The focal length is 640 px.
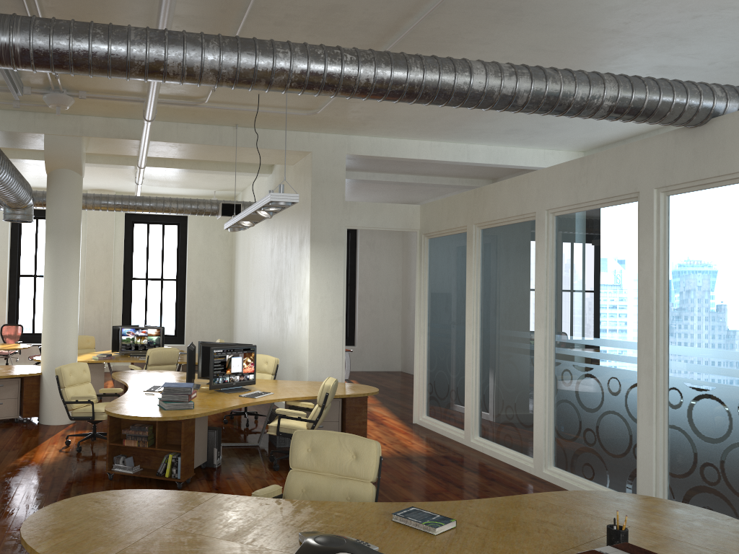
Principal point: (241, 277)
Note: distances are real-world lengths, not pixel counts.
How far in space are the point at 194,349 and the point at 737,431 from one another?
548 centimetres

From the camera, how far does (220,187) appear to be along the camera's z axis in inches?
588

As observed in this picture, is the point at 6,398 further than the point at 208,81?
Yes

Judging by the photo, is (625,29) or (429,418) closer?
(625,29)

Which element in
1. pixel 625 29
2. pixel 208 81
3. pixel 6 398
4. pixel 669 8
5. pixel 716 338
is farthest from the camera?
pixel 6 398

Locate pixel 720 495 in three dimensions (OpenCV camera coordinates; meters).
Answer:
(3.75, 1.71, 5.00)

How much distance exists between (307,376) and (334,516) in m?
6.20

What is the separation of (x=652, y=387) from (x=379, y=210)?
16.3 ft

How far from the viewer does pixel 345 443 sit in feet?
13.8

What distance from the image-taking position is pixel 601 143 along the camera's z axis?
10.0m

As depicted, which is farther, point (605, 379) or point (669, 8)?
point (605, 379)

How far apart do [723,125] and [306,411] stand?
16.8 ft

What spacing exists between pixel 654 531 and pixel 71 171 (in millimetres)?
8135

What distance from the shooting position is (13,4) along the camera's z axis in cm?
564

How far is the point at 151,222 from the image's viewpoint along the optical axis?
16434mm

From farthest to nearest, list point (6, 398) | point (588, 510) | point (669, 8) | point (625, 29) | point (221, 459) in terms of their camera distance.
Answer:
point (6, 398)
point (221, 459)
point (625, 29)
point (669, 8)
point (588, 510)

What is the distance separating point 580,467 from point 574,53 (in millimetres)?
4193

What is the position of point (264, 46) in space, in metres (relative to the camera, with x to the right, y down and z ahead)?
(0.16, -1.57, 4.37)

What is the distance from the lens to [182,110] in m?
8.77

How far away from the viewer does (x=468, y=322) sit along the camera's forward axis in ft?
28.1

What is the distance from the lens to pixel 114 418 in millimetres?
6652

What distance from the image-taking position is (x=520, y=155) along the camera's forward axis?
1039 centimetres

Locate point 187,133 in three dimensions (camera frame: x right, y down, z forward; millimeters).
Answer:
(-798, -2112, 9388)
